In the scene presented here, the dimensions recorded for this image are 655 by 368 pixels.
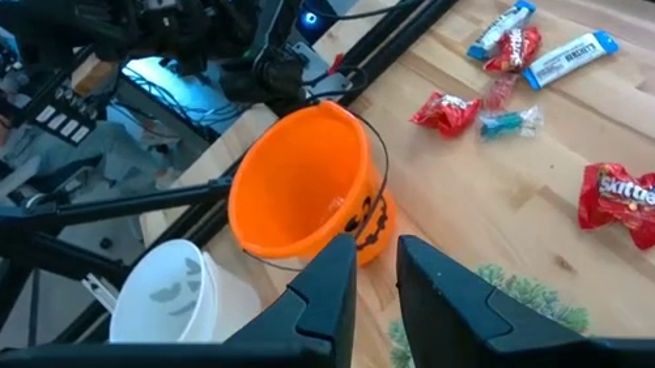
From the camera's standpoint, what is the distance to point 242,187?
47.1cm

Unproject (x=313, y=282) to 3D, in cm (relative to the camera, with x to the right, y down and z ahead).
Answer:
(-0.3, 1.8, 7.7)

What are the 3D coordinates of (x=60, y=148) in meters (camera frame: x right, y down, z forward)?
(-1.077, -0.145, 1.761)

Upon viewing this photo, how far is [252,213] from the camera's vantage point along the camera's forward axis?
1.532ft

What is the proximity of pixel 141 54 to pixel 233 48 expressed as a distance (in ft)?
0.419

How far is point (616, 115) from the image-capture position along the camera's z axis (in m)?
0.407

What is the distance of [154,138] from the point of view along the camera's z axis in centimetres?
186.5

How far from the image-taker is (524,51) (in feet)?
1.577

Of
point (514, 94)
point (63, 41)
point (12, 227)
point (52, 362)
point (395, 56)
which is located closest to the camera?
point (52, 362)

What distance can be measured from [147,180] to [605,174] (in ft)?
6.426

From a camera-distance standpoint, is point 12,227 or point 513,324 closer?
point 513,324

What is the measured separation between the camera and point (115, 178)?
1.962 m

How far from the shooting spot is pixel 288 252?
38.0cm

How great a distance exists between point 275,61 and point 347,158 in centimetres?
15.8

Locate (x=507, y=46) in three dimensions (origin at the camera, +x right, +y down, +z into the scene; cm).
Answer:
(20.8, -15.9, 48.2)

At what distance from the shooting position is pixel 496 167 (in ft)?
1.489

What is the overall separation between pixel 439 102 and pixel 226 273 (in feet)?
1.076

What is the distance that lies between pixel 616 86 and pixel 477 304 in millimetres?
459

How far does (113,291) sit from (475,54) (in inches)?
23.12

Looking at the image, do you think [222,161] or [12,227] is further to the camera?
[222,161]

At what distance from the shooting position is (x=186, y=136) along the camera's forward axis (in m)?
1.765

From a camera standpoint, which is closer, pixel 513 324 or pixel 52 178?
pixel 513 324

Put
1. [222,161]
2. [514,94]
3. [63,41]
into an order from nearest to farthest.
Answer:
[63,41], [514,94], [222,161]
